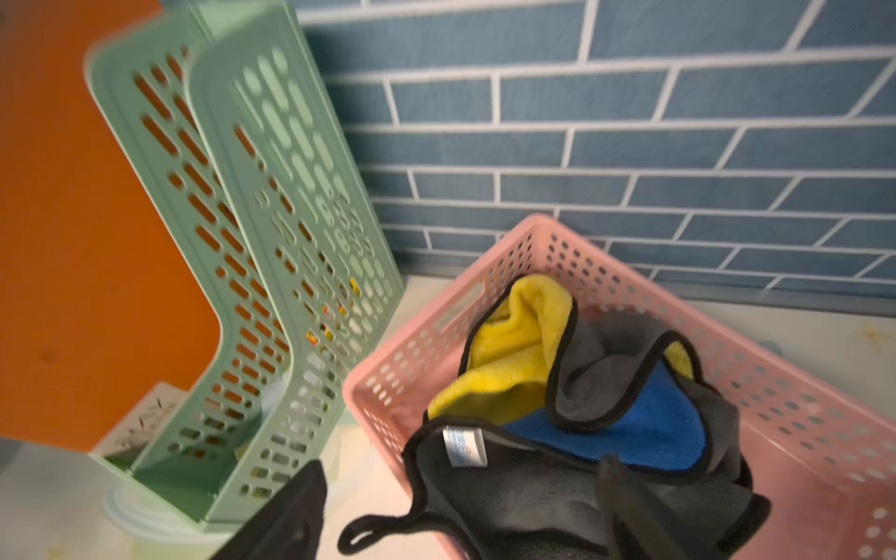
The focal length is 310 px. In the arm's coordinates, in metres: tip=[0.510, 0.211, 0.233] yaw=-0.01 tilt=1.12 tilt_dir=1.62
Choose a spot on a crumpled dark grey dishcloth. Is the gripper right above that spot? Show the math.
Crumpled dark grey dishcloth: pixel (514, 499)
Where the gripper would land: (483, 516)
Error right in the image ≈ 0.024 m
Error up in the image ≈ 0.010 m
Image right, in the arm's axes = (cos(yaw), sin(yaw)) = (cos(-0.01), sin(-0.01)) = (1.000, -0.010)
Image up, in the arm's axes = (-sin(yaw), cos(yaw)) = (0.010, 1.000)
Move = error right * image right + error up * image up = 0.024 * (1.000, -0.010) + 0.010 * (0.010, 1.000) = (0.024, 0.010) m
Goal = tip + move = (0.510, 0.211) + (0.024, 0.010) = (0.534, 0.221) m
Distance to move = sqrt(0.024^2 + 0.010^2) = 0.026 m
Lined up (within 0.02 m)? 0.026 >= 0.02, so no
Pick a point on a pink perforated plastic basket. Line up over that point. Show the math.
Pink perforated plastic basket: pixel (775, 387)
Where the gripper would land: (483, 516)
Error right in the image ≈ 0.229 m
Error up in the image ≈ 0.077 m
Image right, in the arm's axes = (cos(yaw), sin(yaw)) = (cos(-0.01), sin(-0.01)) = (1.000, -0.010)
Image up, in the arm's axes = (-sin(yaw), cos(yaw)) = (0.010, 1.000)
Move = error right * image right + error up * image up = 0.229 * (1.000, -0.010) + 0.077 * (0.010, 1.000) = (0.230, 0.075) m
Goal = tip + move = (0.510, 0.211) + (0.230, 0.075) = (0.740, 0.286) m
Distance to move = sqrt(0.230^2 + 0.075^2) = 0.242 m
Already lined up (within 0.02 m)? 0.242 >= 0.02, so no
